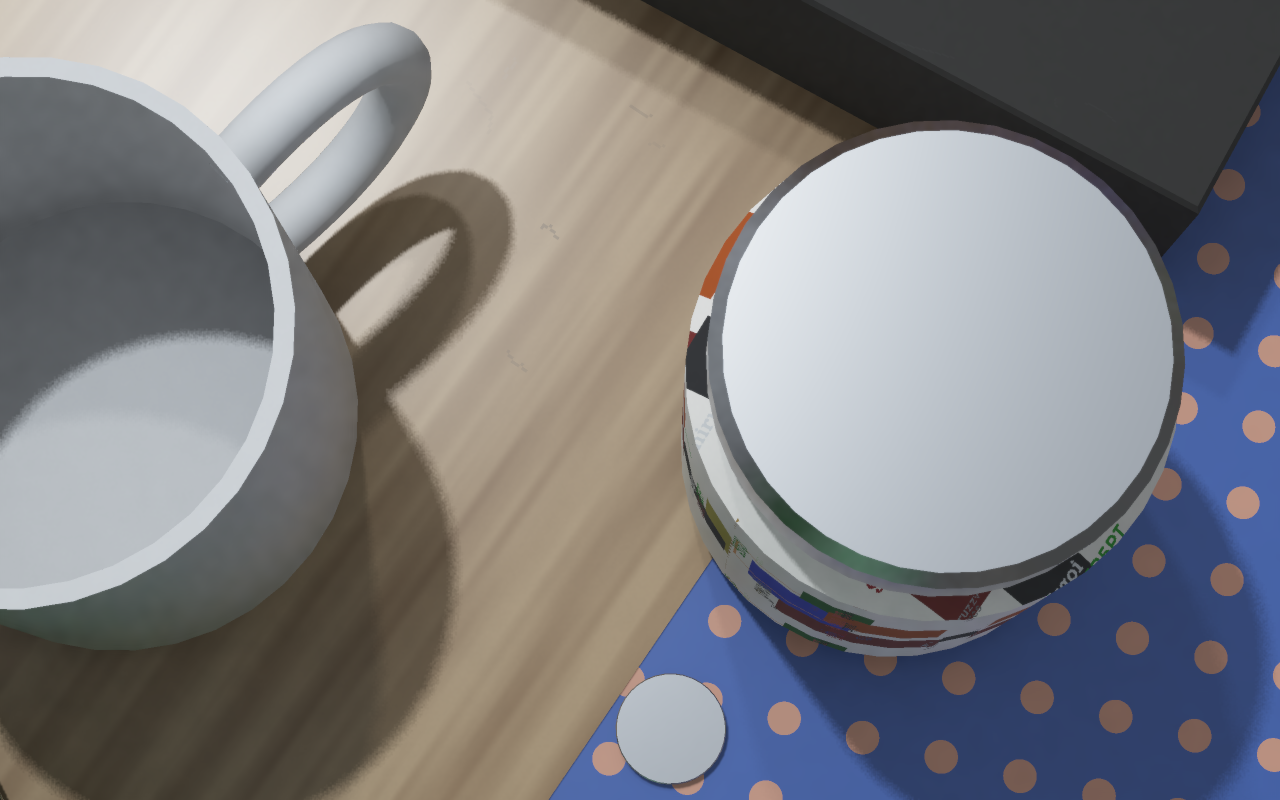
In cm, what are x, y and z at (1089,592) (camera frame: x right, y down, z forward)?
(7.8, 3.3, 45.3)

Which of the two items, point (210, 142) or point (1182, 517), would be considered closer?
point (210, 142)

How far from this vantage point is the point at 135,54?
470mm

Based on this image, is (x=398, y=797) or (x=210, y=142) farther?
(x=398, y=797)

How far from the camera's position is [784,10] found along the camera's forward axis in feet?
1.42

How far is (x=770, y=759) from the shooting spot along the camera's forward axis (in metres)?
0.45

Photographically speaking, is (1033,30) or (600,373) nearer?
(1033,30)

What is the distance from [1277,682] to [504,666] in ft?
0.44

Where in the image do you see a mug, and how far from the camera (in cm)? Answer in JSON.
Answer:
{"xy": [175, 338], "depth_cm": 45.7}

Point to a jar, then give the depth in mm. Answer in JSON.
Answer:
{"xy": [927, 386], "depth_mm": 358}

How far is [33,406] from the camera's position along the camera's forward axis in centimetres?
45.6

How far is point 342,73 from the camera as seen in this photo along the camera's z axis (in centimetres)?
39.7

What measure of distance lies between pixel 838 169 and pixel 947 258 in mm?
20

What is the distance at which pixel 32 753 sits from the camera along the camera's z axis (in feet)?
1.48

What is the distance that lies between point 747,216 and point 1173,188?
78 mm

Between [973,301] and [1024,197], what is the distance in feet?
0.05

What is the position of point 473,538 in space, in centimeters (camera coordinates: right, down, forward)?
(-2.9, 2.4, 45.5)

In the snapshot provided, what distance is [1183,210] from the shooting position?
1.377 feet

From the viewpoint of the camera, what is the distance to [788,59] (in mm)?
457
